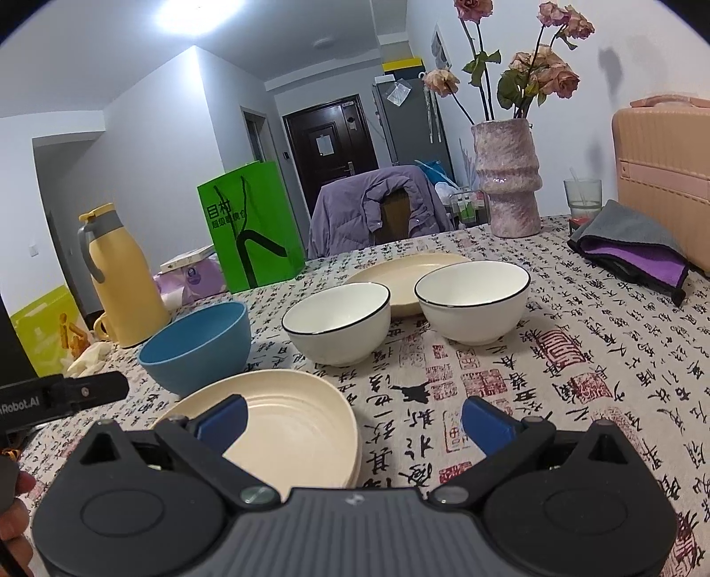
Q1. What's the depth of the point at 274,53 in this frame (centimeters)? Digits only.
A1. 294.5

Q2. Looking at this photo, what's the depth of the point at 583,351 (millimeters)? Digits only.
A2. 256

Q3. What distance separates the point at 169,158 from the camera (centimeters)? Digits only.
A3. 256.8

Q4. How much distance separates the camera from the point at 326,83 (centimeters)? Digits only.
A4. 401.9

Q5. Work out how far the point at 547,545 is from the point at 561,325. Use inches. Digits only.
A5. 12.9

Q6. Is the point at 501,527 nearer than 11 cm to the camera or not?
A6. Yep.

